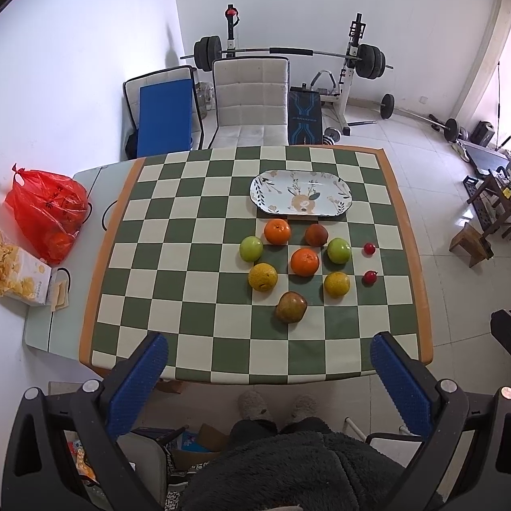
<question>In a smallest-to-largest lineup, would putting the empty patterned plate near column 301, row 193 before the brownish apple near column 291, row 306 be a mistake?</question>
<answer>yes</answer>
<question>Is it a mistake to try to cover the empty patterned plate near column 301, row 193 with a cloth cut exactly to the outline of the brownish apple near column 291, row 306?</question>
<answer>yes</answer>
